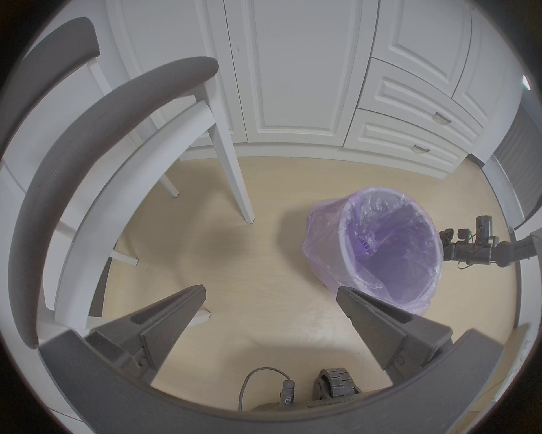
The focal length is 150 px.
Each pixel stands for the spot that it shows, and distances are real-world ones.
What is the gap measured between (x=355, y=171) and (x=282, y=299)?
0.60 m

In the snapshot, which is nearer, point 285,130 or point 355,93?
point 355,93

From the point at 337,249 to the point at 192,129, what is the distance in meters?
0.26

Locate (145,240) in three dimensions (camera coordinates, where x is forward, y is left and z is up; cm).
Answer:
(48.2, 51.6, -9.1)

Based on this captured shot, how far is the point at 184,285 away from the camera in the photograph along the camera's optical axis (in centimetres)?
40.2

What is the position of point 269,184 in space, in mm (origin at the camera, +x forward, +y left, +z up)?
(571, 6, 131)

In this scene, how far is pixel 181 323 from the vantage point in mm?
63

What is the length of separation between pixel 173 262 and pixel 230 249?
0.703ft

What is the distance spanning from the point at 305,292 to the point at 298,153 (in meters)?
0.56

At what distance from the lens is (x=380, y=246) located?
292 millimetres

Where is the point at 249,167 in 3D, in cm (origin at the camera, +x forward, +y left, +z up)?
(62.2, 9.5, 22.1)

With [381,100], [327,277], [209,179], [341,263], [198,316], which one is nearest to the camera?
[341,263]

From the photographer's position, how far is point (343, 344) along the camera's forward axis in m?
0.30

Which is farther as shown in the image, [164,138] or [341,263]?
[341,263]

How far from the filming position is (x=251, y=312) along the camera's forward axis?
364 mm

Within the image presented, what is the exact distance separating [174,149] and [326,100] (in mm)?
494

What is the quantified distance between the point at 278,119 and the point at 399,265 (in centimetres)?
56.7

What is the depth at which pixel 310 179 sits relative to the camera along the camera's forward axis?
1.893 ft

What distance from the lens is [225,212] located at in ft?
1.71

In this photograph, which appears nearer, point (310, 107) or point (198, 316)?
point (198, 316)

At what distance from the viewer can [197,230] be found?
19.37 inches

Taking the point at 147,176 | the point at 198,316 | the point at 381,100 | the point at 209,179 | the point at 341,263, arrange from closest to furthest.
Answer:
1. the point at 147,176
2. the point at 341,263
3. the point at 198,316
4. the point at 381,100
5. the point at 209,179

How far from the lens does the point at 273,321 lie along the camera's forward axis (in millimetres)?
350
